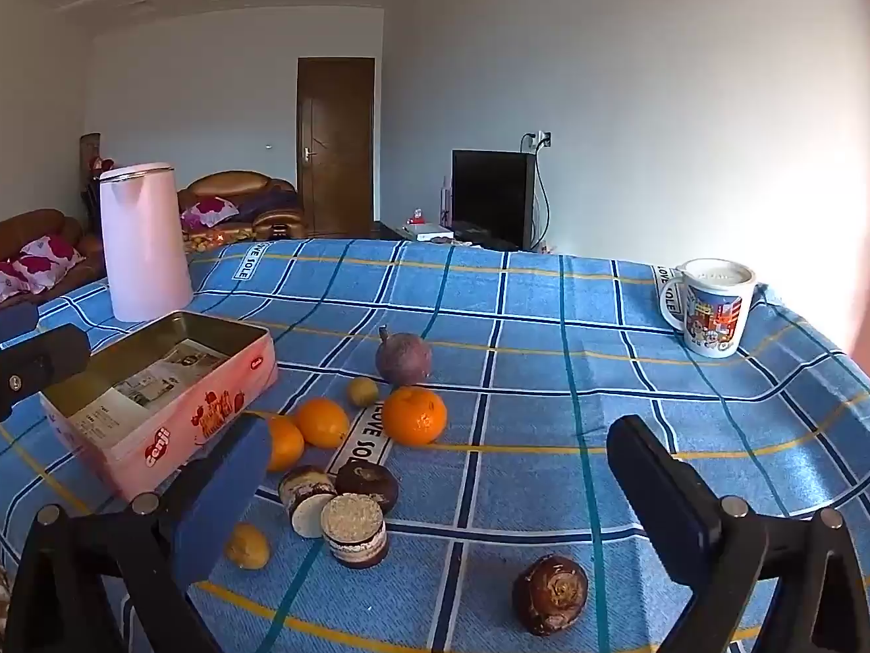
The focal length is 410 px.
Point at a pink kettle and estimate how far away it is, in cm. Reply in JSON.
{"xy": [145, 242], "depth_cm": 43.9}
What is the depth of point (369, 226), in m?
4.692
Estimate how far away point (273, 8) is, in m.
3.284
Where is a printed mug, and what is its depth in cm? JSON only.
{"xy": [714, 308], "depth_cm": 37.1}
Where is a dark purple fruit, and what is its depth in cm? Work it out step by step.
Location: (403, 358)
Edge pixels: (375, 354), (432, 361)
Apparent span = sqrt((432 - 375)**2 + (361 - 354)**2) = 57 px
Real span ~ 4.8 cm
Depth = focal length * real span / apparent span = 410 * 4.8 / 57 = 34.5 cm
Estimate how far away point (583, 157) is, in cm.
153.5
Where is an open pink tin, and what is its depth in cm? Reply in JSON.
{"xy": [171, 407], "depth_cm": 22.7}
